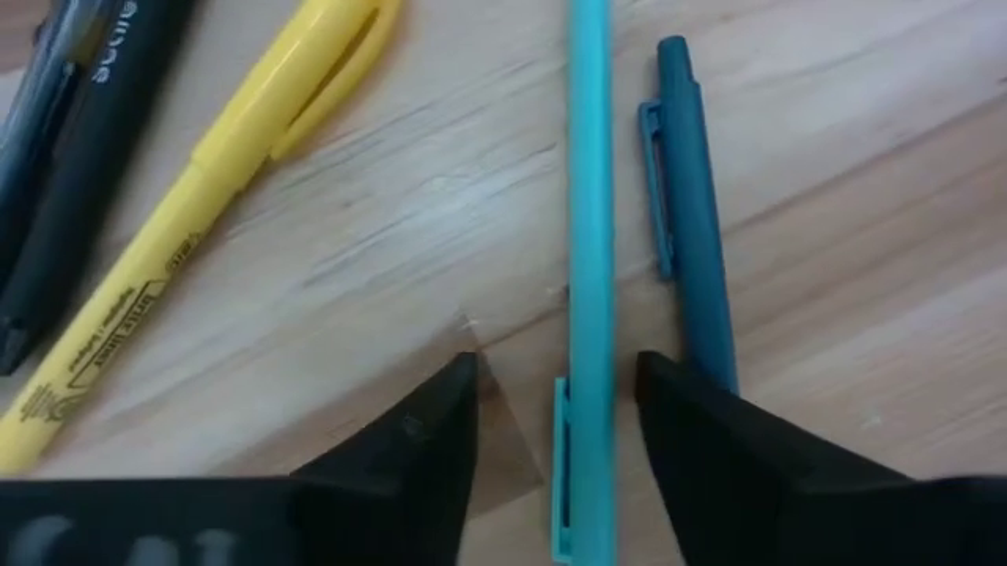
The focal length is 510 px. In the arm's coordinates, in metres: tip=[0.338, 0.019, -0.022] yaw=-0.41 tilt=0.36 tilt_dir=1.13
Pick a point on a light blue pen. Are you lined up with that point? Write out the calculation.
Light blue pen: at (587, 236)
Going straight down, the gripper lands at: (555, 376)
Offset right in the picture ≈ 0.004 m
Offset up in the picture ≈ 0.028 m
Picture right, in the arm's axes = (cos(yaw), sin(yaw)) = (cos(-0.41), sin(-0.41)) = (0.917, -0.399)
Picture up, in the arm's axes = (-sin(yaw), cos(yaw)) = (0.399, 0.917)
Move = offset right × picture right + offset up × picture up = 0.004 × (0.917, -0.399) + 0.028 × (0.399, 0.917) = (0.015, 0.024) m
New position = tip + move = (0.338, 0.019) + (0.015, 0.024) = (0.353, 0.043) m
Length of the move = √(0.015² + 0.024²) = 0.028 m
Lined up (within 0.02 m)? 0.028 ≥ 0.02, so no
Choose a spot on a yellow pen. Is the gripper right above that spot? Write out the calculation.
Yellow pen: at (236, 173)
Going straight down, the gripper lands at: (555, 376)
Offset right in the picture ≈ -0.060 m
Offset up in the picture ≈ 0.040 m
Picture right, in the arm's axes = (cos(yaw), sin(yaw)) = (cos(-0.41), sin(-0.41)) = (0.917, -0.399)
Picture up, in the arm's axes = (-sin(yaw), cos(yaw)) = (0.399, 0.917)
Move = offset right × picture right + offset up × picture up = -0.060 × (0.917, -0.399) + 0.040 × (0.399, 0.917) = (-0.039, 0.061) m
New position = tip + move = (0.338, 0.019) + (-0.039, 0.061) = (0.299, 0.080) m
Length of the move = √((-0.039)² + 0.061²) = 0.072 m
Lined up (within 0.02 m)? 0.072 ≥ 0.02, so no
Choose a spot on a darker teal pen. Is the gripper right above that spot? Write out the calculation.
Darker teal pen: at (691, 220)
Going straight down, the gripper lands at: (555, 376)
Offset right in the picture ≈ 0.024 m
Offset up in the picture ≈ 0.031 m
Picture right, in the arm's axes = (cos(yaw), sin(yaw)) = (cos(-0.41), sin(-0.41)) = (0.917, -0.399)
Picture up, in the arm's axes = (-sin(yaw), cos(yaw)) = (0.399, 0.917)
Move = offset right × picture right + offset up × picture up = 0.024 × (0.917, -0.399) + 0.031 × (0.399, 0.917) = (0.034, 0.019) m
New position = tip + move = (0.338, 0.019) + (0.034, 0.019) = (0.372, 0.038) m
Length of the move = √(0.034² + 0.019²) = 0.039 m
Lined up (within 0.02 m)? 0.039 ≥ 0.02, so no
